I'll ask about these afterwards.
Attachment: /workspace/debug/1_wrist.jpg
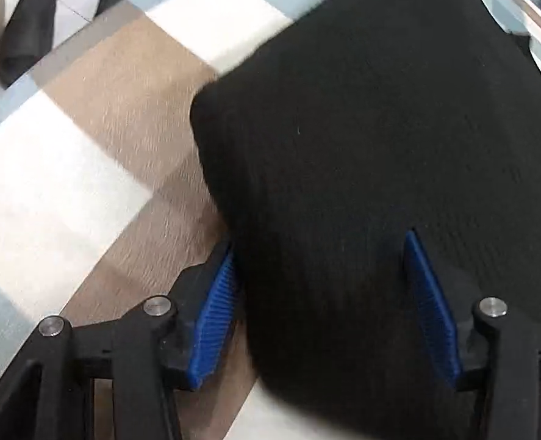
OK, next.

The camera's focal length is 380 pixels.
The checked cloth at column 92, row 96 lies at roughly 16.0 cm from the camera.
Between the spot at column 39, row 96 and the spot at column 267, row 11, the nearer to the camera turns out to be the spot at column 39, row 96.
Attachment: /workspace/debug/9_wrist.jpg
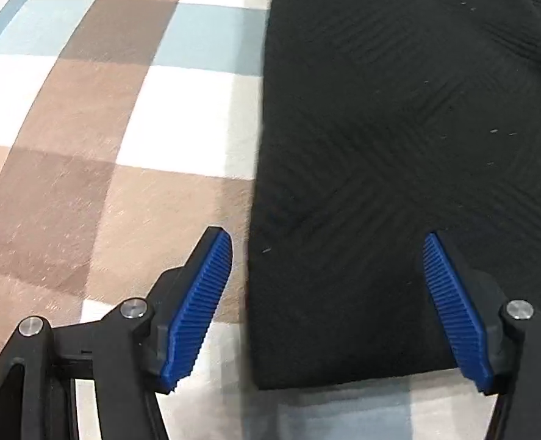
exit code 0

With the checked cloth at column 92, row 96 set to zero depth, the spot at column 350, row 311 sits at -5.2 cm.
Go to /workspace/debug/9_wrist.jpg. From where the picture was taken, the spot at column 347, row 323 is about 13.9 cm away.
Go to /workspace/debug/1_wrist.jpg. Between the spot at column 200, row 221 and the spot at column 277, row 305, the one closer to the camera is the spot at column 277, row 305.
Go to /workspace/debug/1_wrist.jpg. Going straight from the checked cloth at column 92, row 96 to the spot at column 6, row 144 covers 4.9 cm.
